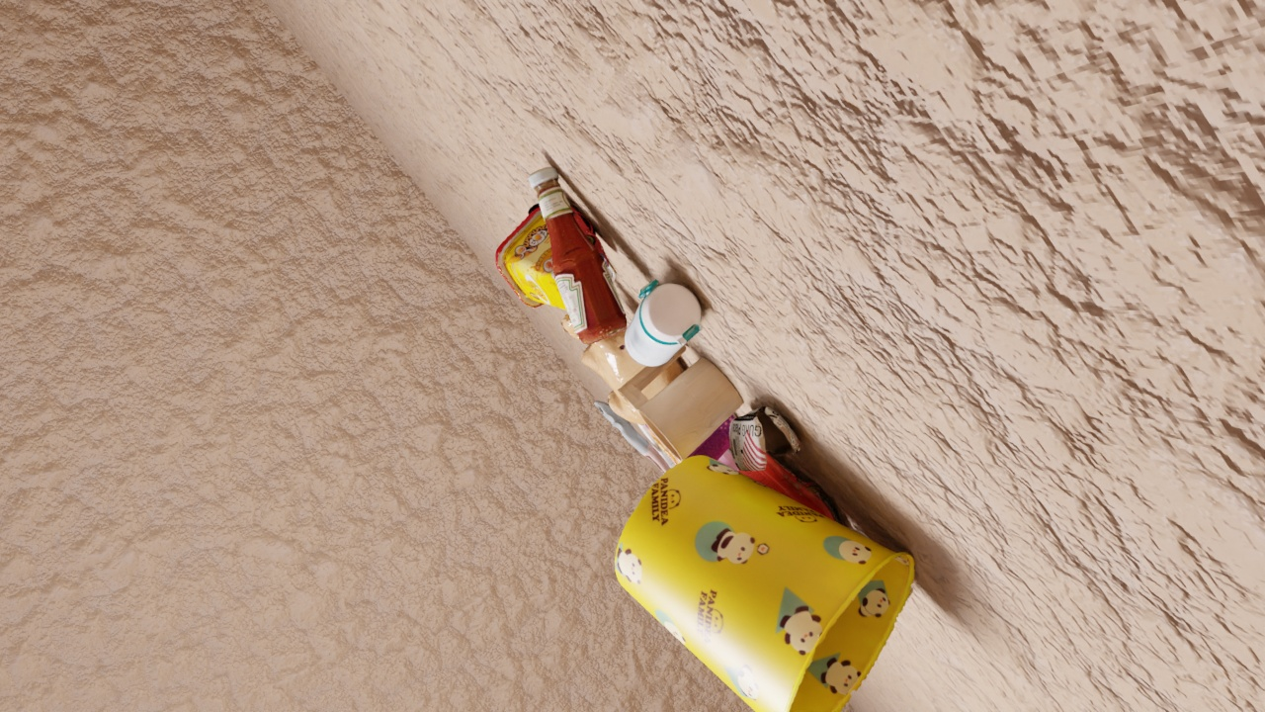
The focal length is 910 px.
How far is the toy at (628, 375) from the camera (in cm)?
125.4
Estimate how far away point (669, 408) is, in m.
1.074
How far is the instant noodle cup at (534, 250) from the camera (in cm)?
119.9
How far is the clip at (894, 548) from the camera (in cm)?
105.2
